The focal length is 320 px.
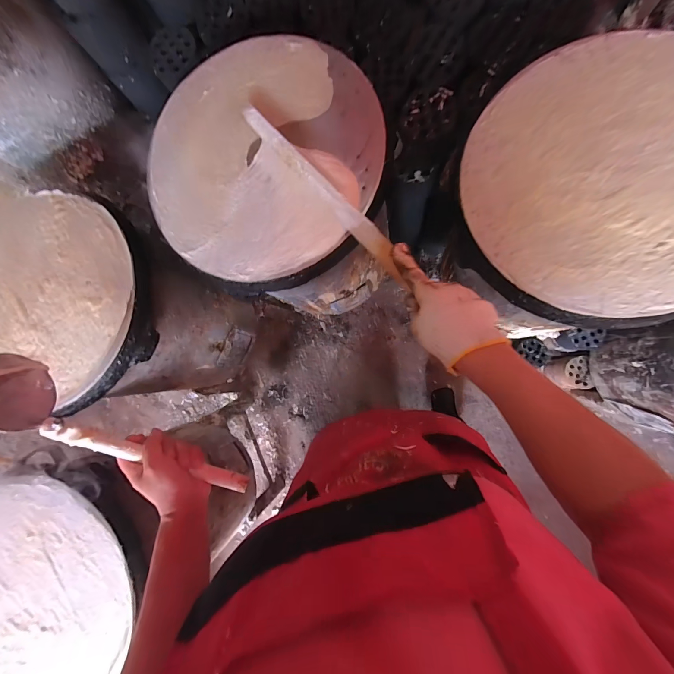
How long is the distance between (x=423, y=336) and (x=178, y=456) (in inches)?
13.25

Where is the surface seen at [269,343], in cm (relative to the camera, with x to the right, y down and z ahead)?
(-27.3, 2.5, 131.8)

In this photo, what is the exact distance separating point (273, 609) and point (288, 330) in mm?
1135

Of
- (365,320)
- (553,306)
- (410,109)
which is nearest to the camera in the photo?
(553,306)

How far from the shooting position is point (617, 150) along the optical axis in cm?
44.3

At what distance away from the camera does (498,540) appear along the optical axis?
0.20 meters

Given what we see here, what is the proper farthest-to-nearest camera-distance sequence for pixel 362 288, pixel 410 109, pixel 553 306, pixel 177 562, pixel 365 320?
pixel 365 320
pixel 362 288
pixel 410 109
pixel 553 306
pixel 177 562

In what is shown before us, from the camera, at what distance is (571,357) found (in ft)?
3.44

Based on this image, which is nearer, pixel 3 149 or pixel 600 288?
pixel 600 288

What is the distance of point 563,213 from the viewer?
0.45 m

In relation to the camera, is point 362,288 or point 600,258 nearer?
point 600,258

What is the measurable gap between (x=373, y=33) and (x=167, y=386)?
2.743 feet

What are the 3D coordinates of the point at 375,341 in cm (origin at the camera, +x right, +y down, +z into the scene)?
(15.2, 1.6, 128.3)

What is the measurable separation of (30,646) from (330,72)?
2042 mm

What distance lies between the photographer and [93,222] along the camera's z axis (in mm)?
558

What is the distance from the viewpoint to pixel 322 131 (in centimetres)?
48.6

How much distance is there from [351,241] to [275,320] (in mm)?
887

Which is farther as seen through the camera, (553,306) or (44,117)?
(44,117)

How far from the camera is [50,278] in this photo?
1.794 ft

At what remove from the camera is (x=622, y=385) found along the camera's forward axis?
2.828 feet

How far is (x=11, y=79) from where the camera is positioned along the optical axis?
56.7 centimetres

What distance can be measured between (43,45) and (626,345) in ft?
4.68

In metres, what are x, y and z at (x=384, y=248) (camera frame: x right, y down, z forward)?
(0.062, -0.116, 0.422)
